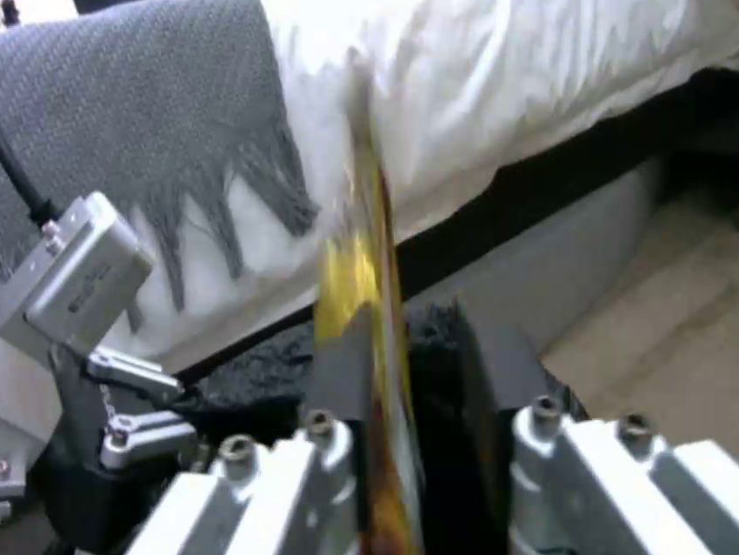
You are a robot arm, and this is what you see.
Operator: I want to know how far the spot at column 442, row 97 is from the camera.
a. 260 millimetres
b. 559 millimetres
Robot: b.
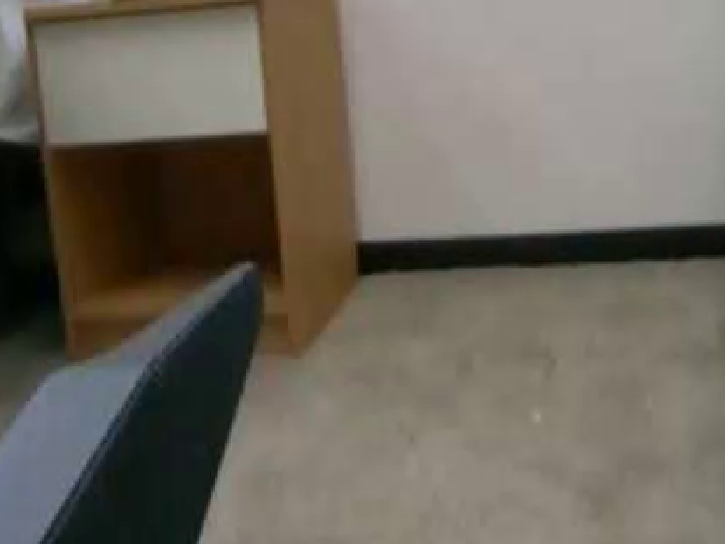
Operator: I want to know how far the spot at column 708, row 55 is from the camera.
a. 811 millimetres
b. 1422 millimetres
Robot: b.
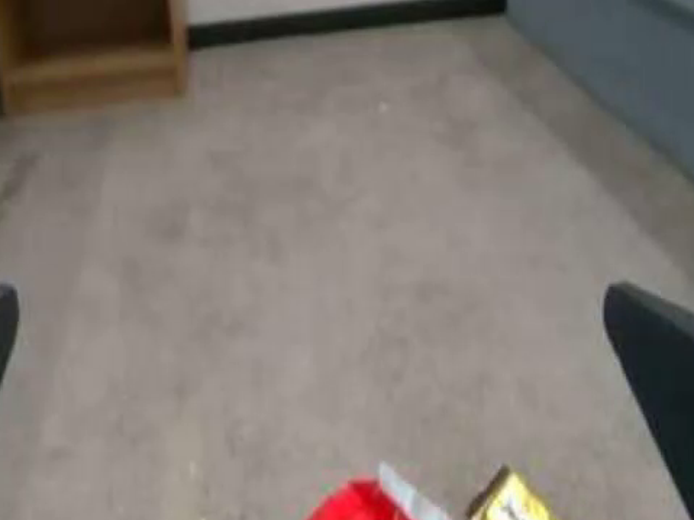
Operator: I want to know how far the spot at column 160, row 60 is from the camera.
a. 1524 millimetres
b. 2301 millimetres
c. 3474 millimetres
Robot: a.
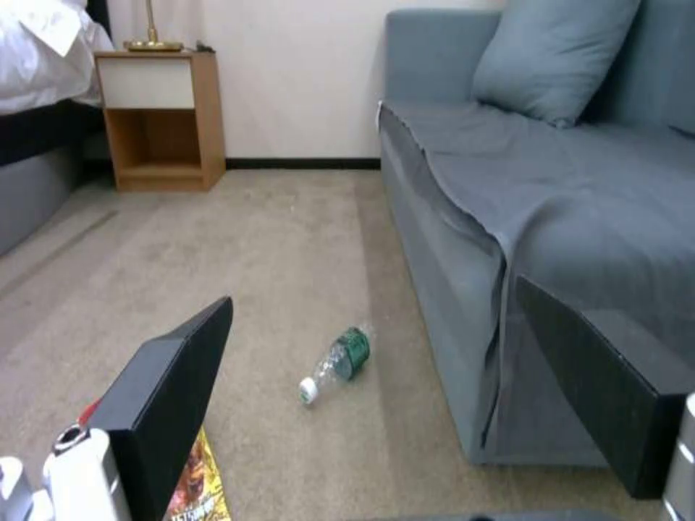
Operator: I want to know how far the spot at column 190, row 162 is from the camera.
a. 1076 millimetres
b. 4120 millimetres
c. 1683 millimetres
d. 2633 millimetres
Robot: c.
